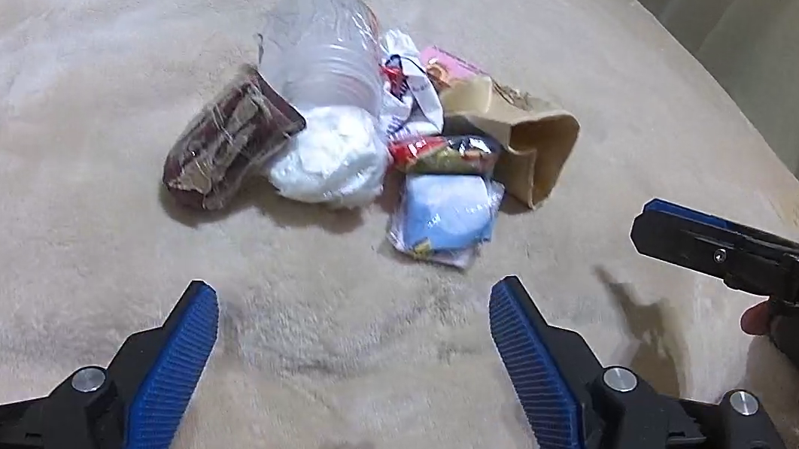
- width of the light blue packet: 5 centimetres.
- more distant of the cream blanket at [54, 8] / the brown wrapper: The cream blanket.
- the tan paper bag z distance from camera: 23 centimetres.
